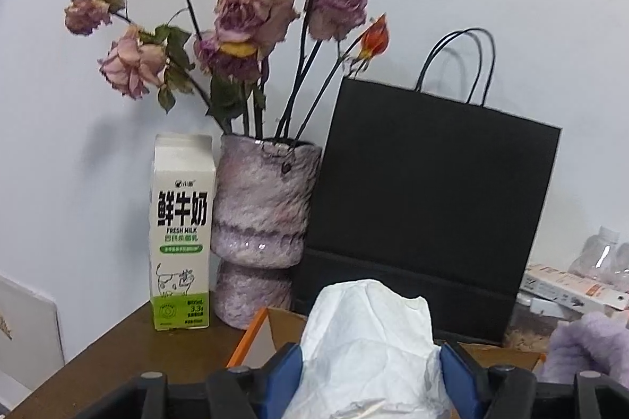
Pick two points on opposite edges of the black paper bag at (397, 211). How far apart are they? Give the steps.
Real span ≈ 25.6 cm
Endpoints: (314, 191), (531, 243)
Span in the image = √((531 - 314)² + (243 - 191)²) = 223 px
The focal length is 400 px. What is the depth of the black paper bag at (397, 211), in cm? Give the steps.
Depth = focal length · real span / span in the image = 400 · 25.6 / 223 = 45.9 cm
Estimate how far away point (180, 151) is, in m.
0.407
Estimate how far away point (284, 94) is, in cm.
52.1
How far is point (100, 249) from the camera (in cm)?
60.9
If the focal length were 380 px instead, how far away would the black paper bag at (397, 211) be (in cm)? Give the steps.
Depth = focal length · real span / span in the image = 380 · 25.6 / 223 = 43.6 cm
